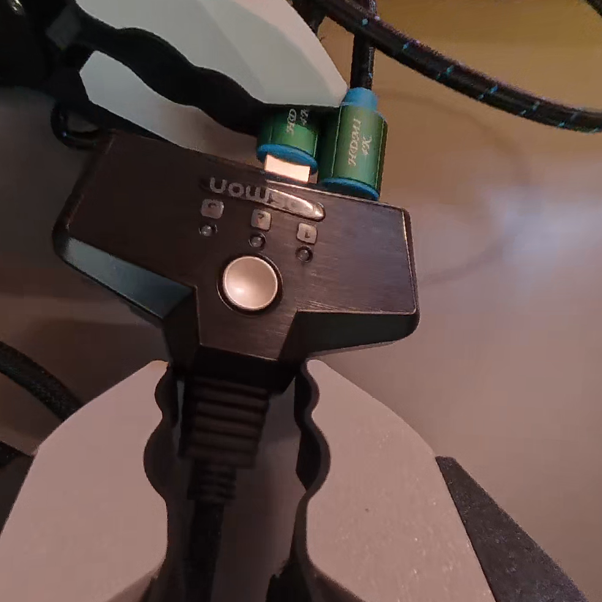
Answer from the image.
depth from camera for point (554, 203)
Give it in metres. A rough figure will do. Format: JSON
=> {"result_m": 0.24}
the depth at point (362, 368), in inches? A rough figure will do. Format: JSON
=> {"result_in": 7}
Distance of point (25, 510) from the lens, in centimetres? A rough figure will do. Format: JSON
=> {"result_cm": 7}
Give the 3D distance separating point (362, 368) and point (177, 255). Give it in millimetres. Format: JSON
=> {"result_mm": 85}
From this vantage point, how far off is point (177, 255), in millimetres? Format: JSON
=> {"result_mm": 123}
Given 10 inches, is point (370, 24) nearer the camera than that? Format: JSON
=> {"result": true}
